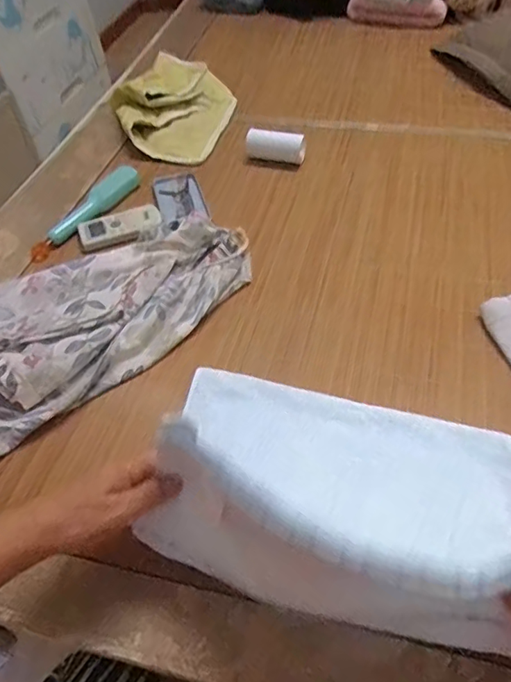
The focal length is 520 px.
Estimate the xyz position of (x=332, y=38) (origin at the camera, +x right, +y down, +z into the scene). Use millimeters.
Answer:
(199, -776, 1323)

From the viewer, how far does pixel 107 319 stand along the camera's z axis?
24.61 inches

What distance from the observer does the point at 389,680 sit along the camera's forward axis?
1.337ft

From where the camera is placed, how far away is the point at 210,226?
29.17 inches

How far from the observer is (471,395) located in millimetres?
574

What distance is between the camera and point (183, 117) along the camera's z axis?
105.0cm

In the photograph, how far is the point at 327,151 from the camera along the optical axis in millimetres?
939

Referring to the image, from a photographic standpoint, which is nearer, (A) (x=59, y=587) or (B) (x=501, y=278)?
(A) (x=59, y=587)

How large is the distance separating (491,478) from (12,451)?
49.1 cm

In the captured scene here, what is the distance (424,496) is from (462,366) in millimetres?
181

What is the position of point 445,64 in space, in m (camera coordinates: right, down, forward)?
(0.423, -0.617, 1.149)

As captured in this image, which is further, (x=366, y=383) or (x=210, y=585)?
(x=366, y=383)

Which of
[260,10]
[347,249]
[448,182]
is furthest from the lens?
[260,10]

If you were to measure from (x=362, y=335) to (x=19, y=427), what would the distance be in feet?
1.35

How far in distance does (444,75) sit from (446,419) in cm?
89.6

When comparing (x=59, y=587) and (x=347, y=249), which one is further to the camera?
(x=347, y=249)

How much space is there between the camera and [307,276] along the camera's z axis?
717mm

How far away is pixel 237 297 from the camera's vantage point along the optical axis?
0.69m

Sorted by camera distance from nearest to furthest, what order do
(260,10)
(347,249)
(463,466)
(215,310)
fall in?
(463,466)
(215,310)
(347,249)
(260,10)

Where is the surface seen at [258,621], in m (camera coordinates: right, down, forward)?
(0.003, 0.236, 0.433)

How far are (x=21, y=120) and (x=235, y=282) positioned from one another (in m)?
1.42

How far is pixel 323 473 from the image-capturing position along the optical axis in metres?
0.51

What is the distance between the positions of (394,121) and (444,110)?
114 millimetres
